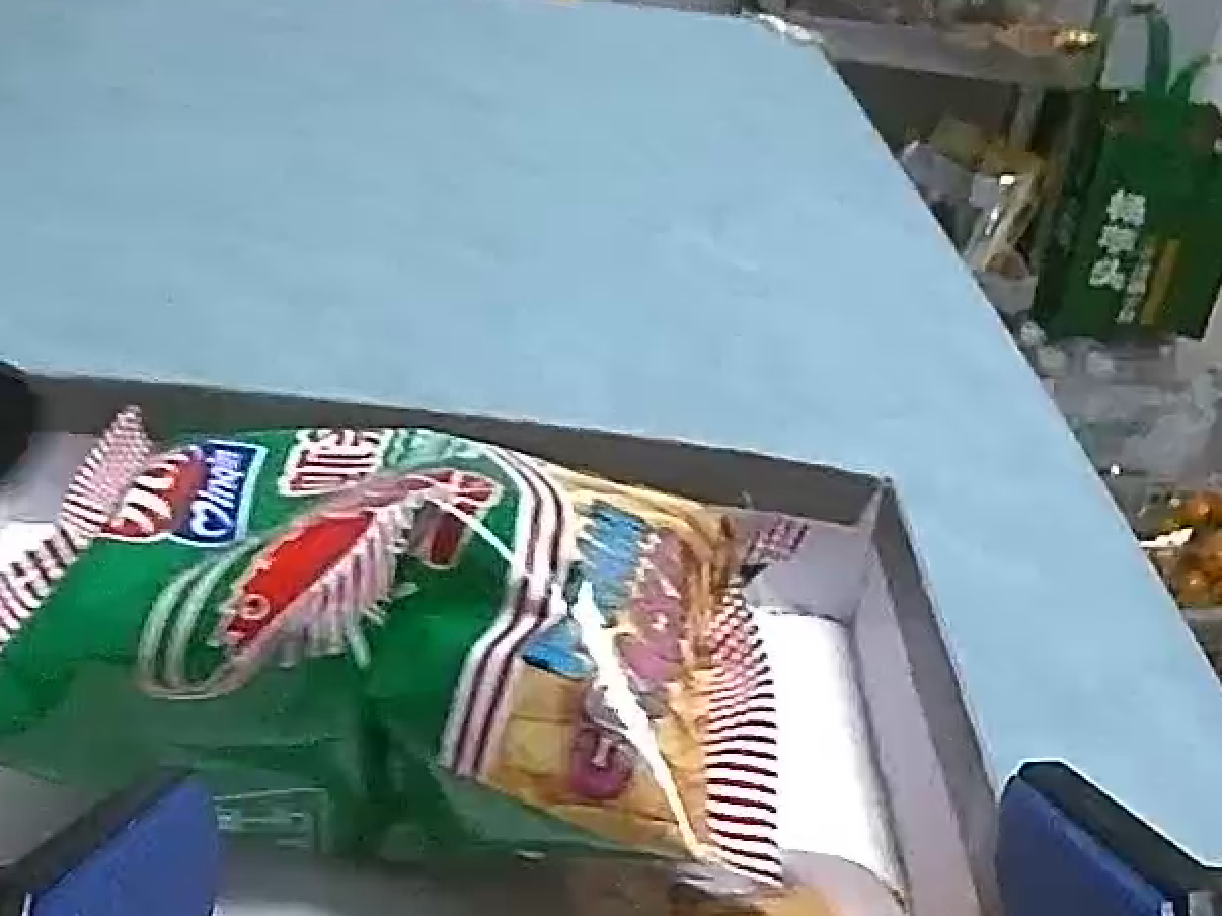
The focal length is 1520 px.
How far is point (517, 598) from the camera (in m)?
0.225
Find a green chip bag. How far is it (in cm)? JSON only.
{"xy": [404, 643], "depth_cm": 22.5}
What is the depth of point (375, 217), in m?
0.497
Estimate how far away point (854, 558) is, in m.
0.333
